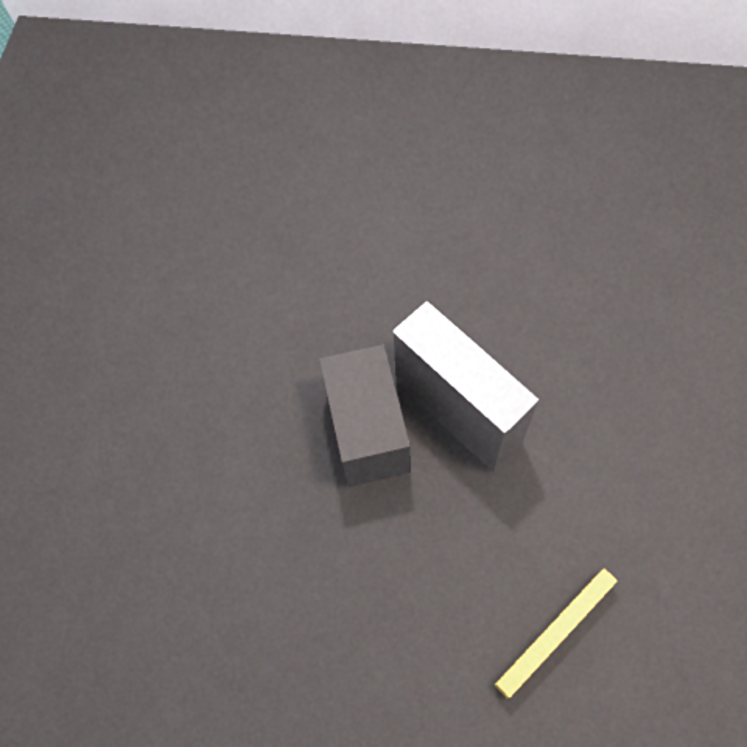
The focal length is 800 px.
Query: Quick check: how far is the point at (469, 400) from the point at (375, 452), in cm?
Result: roughly 9.2 cm
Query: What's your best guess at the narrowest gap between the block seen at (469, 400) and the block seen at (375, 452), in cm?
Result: roughly 0.8 cm
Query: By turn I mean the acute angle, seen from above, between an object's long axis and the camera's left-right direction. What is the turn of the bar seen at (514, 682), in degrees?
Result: roughly 43 deg
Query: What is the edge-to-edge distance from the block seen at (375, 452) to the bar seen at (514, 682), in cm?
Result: roughly 18.4 cm
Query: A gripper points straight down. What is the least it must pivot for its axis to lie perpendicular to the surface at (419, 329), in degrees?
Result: roughly 0 deg
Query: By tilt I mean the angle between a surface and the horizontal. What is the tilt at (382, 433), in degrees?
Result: roughly 0 deg
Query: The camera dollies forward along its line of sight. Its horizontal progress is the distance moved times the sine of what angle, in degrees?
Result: roughly 25 deg
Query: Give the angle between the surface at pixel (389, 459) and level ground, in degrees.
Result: roughly 90 deg
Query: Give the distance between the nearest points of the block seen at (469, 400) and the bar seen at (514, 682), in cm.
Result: roughly 13.1 cm
